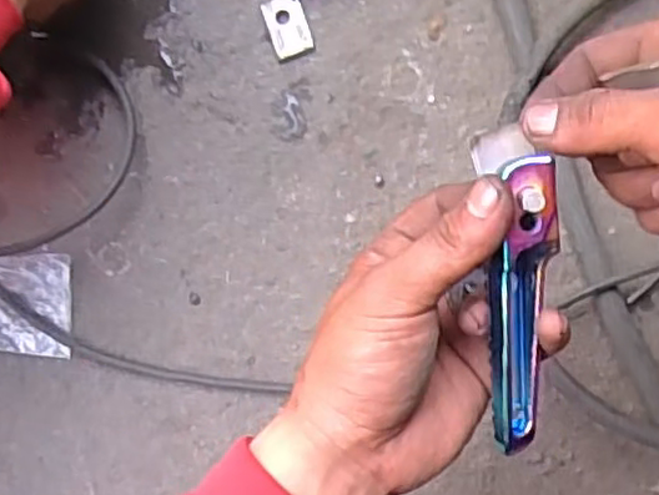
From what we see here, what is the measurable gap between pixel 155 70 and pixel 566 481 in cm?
37.2

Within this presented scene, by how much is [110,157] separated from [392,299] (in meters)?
0.315

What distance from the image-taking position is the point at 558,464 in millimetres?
484

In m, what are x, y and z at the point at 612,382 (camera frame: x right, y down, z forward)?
(0.176, 0.084, 0.472)

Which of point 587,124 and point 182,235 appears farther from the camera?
point 182,235

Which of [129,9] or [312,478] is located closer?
[312,478]

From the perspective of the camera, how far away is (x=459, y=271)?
0.862 ft

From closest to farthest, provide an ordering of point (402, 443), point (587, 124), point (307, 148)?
point (587, 124)
point (402, 443)
point (307, 148)

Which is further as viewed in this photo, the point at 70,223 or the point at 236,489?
the point at 70,223

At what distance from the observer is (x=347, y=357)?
10.62 inches

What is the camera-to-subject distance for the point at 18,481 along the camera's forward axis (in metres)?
0.541

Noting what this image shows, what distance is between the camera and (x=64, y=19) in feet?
1.739

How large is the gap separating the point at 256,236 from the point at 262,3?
5.81 inches

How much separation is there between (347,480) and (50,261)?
0.322 m

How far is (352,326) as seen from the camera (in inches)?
10.63

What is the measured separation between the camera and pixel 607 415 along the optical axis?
45.2 centimetres

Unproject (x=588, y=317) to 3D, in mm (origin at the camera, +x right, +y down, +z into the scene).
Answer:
(160, 43, 474)

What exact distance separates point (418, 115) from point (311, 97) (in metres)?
0.069

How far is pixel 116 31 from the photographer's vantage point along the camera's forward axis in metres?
0.524

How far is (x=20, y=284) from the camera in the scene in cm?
53.4

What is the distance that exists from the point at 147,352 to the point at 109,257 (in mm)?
66

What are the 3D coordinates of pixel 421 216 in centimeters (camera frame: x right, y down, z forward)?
(3.6, -1.2, 30.7)

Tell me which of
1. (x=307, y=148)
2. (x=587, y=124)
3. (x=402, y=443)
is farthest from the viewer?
(x=307, y=148)
